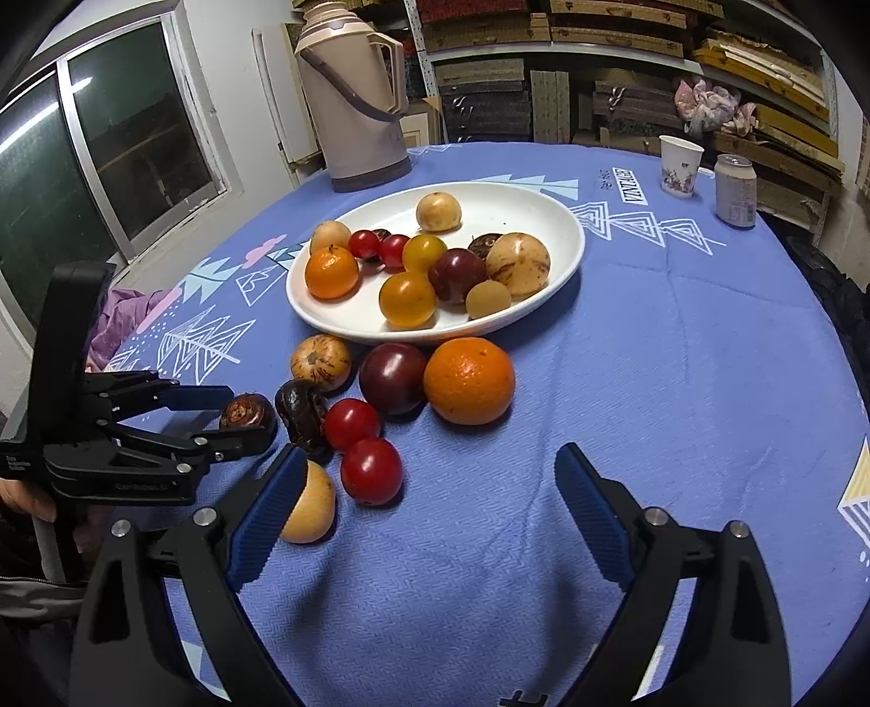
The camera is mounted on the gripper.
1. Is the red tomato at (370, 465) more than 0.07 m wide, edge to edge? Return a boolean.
False
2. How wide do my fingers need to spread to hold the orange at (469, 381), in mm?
46 mm.
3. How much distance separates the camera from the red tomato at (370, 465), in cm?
14.4 cm.
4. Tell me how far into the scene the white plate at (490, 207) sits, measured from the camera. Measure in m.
0.335 m.
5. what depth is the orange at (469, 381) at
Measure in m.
0.157 m.
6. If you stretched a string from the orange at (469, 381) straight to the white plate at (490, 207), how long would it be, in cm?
25.5 cm.
